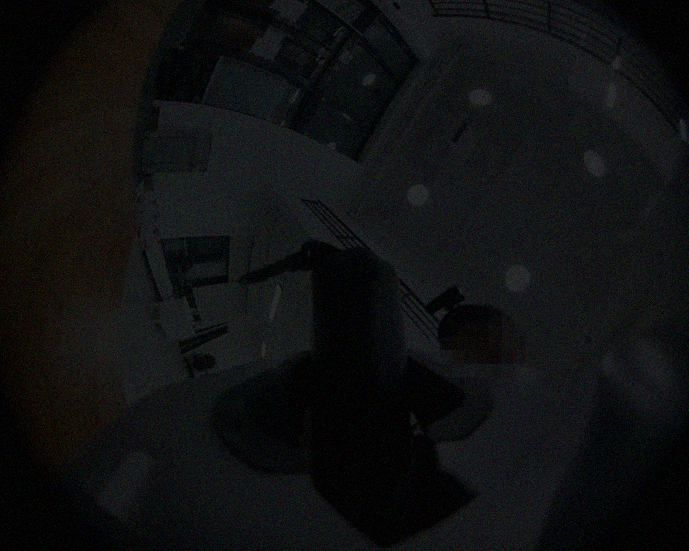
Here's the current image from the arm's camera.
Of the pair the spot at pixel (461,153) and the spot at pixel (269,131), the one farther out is the spot at pixel (461,153).
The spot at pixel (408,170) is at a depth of 3.4 m.
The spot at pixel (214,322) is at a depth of 3.9 m.
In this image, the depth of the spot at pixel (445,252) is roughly 3.4 m.
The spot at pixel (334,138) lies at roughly 3.0 m from the camera.
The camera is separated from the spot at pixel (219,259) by 3.3 m.
